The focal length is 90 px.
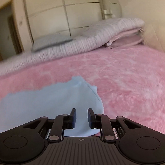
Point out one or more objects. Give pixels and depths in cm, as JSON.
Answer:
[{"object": "blanket", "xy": [132, 82], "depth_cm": 31.2}]

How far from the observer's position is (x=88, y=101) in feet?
0.72

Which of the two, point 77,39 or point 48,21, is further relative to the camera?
point 48,21

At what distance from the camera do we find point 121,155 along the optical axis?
0.04 m

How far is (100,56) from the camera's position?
2.052 feet

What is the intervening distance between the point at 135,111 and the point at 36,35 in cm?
226.8

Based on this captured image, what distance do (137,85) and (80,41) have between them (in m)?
0.58

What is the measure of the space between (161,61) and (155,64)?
0.09 m

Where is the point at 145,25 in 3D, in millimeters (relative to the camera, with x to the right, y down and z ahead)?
(636, -592, 672)

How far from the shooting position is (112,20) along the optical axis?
30.35 inches

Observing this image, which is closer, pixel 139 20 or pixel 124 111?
pixel 124 111

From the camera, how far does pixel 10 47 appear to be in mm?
2461

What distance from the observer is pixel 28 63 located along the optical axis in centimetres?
70.9

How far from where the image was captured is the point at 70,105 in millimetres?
219

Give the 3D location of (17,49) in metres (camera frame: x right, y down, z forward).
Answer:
(-2.303, -1.200, 2.625)

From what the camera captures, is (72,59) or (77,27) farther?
(77,27)

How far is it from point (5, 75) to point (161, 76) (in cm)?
118.4

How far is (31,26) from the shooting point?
5.392 feet
